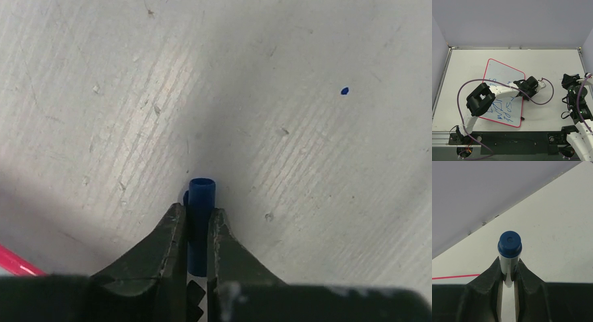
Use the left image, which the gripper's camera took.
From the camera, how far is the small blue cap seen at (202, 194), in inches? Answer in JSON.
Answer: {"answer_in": 5.4}
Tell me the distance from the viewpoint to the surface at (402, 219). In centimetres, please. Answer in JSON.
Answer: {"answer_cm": 14.9}
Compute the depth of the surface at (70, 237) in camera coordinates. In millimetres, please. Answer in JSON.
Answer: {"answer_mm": 154}
